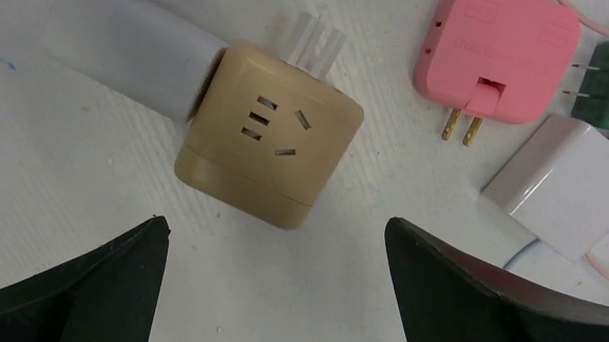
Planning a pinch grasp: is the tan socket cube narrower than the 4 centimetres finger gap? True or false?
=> false
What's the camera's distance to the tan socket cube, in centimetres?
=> 15.0 centimetres
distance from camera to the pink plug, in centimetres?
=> 18.7 centimetres
